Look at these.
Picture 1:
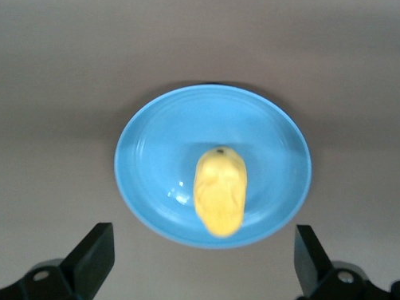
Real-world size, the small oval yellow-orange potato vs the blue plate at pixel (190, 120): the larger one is the blue plate.
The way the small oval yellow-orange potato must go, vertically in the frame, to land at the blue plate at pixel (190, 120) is up.
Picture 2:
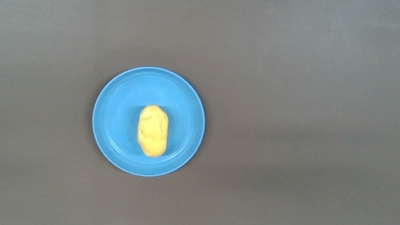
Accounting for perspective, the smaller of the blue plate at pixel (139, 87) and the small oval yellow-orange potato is the small oval yellow-orange potato.
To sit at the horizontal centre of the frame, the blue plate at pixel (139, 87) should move right.
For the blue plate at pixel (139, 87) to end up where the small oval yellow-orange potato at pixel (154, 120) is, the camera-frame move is 2.7 cm right, 5.9 cm down and 3.7 cm back.
